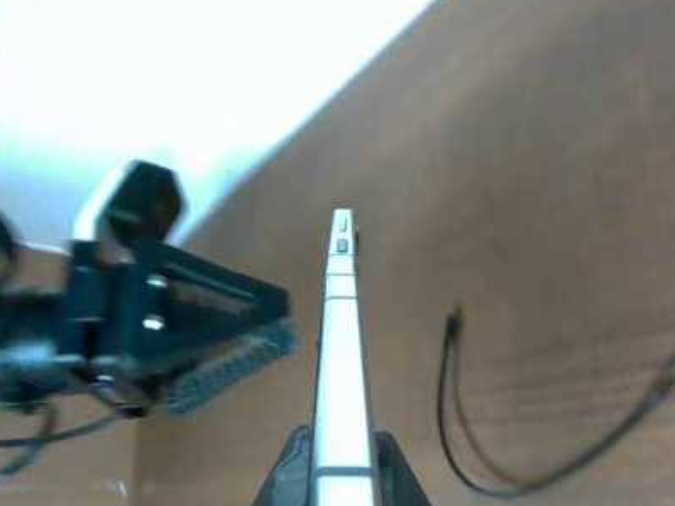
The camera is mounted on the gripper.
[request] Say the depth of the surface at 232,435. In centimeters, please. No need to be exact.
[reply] Approximately 70 centimeters.
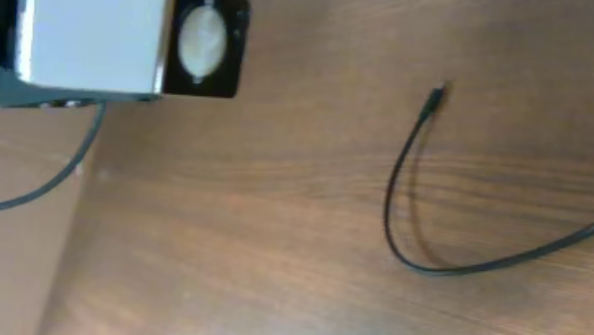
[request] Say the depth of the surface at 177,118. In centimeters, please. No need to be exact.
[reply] Approximately 77 centimeters.
